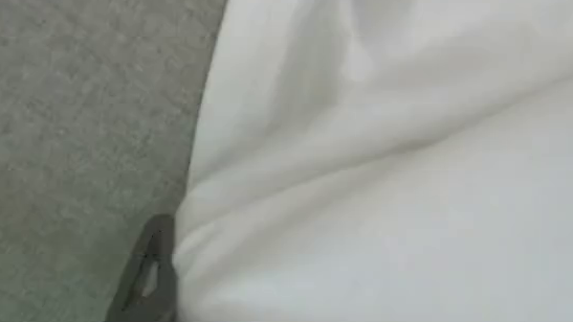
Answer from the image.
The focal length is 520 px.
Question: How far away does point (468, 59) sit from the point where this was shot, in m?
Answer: Roughly 0.163m.

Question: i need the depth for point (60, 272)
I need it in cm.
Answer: Roughly 11.3cm.

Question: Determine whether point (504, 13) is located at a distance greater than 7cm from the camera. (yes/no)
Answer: Yes.

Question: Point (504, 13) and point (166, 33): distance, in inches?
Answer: Roughly 3.9in.

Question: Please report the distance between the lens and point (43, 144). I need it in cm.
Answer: Roughly 11.3cm.

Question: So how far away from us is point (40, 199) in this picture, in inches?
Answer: Roughly 4.4in.

